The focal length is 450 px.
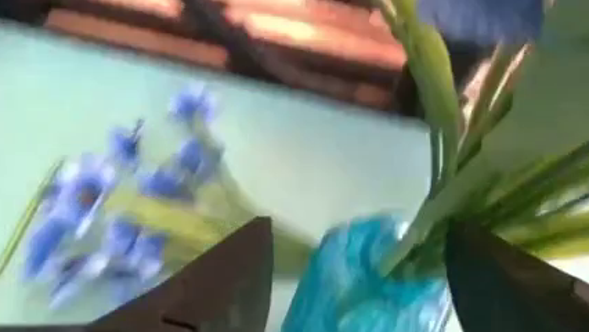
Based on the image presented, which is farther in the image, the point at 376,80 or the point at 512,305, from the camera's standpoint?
the point at 376,80

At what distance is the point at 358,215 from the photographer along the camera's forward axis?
306 mm

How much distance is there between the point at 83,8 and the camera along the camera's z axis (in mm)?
399

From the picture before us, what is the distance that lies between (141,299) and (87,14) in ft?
1.304

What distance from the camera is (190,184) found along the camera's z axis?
28.1 cm

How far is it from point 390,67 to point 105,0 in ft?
0.867

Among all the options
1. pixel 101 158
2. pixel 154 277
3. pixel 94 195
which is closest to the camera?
pixel 94 195

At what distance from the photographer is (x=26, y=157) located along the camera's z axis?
1.035 ft

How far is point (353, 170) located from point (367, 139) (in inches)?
1.25

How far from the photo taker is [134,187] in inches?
10.57

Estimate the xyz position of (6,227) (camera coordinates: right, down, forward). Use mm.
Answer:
(-175, 37, 282)

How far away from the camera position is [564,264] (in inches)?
11.74

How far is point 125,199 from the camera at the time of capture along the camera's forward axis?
0.248m

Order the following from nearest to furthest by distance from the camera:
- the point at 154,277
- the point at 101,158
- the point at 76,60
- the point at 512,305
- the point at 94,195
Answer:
the point at 512,305, the point at 94,195, the point at 154,277, the point at 101,158, the point at 76,60

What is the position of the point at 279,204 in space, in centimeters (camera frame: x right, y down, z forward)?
(-0.9, 2.5, 30.3)

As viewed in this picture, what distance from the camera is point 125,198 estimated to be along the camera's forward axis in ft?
0.816

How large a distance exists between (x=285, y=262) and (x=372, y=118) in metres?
0.141

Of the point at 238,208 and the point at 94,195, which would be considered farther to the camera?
the point at 238,208

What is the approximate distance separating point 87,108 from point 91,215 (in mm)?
148

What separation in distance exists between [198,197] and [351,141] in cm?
12.6

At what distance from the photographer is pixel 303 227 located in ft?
0.971

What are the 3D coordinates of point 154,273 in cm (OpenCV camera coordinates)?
(-7.8, 6.0, 25.6)

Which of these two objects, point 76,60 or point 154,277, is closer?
point 154,277
